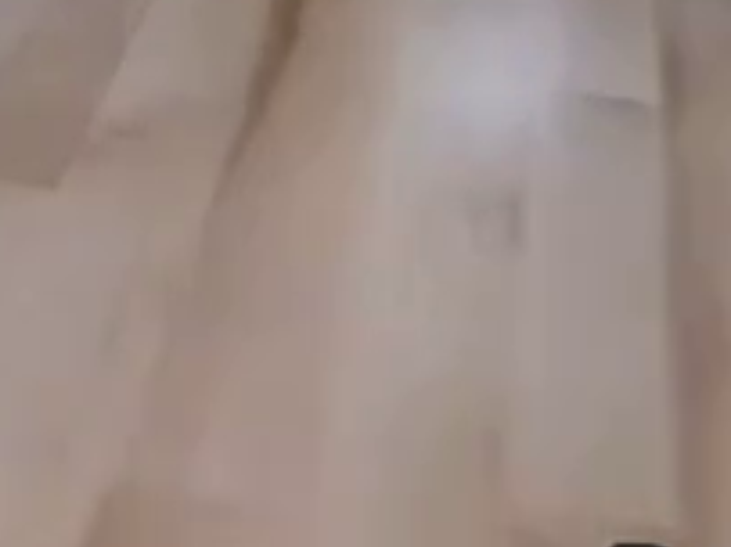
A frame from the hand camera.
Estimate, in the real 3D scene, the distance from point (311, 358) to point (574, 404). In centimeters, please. 6.8cm.
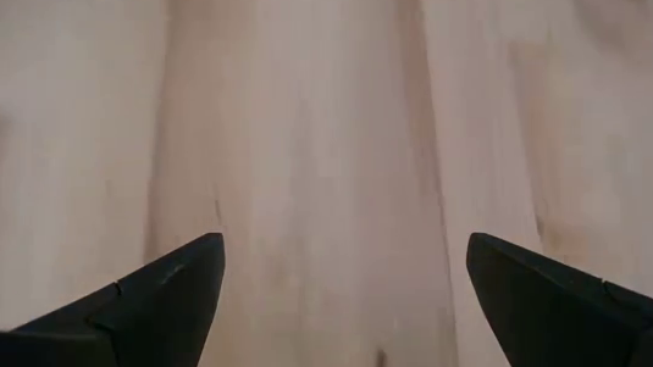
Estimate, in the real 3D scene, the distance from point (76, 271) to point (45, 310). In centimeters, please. 1.9cm.
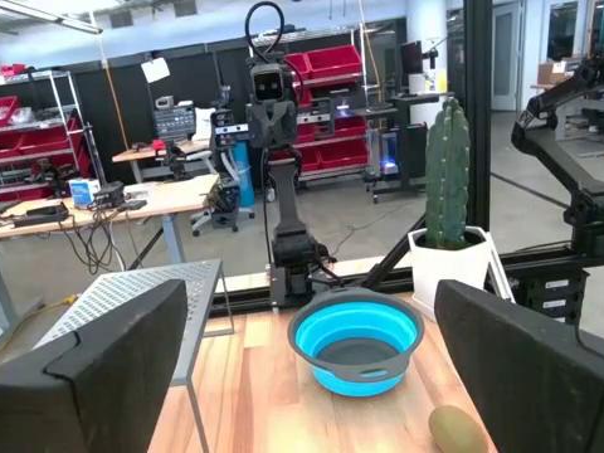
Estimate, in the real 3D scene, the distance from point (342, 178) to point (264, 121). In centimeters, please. 446.1cm.
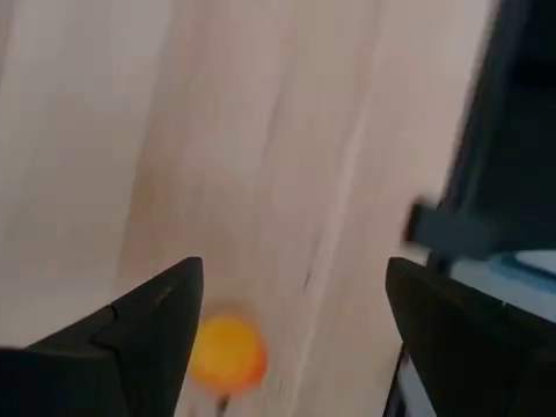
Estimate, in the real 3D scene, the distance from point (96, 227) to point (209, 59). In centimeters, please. 7.7cm.
